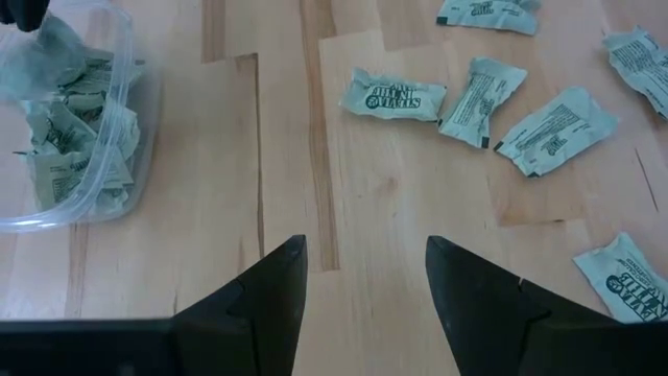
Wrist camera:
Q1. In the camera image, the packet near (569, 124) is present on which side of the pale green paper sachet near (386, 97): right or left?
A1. Right.

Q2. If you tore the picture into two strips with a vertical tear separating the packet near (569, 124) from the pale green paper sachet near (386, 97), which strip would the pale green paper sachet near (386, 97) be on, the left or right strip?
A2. Left.

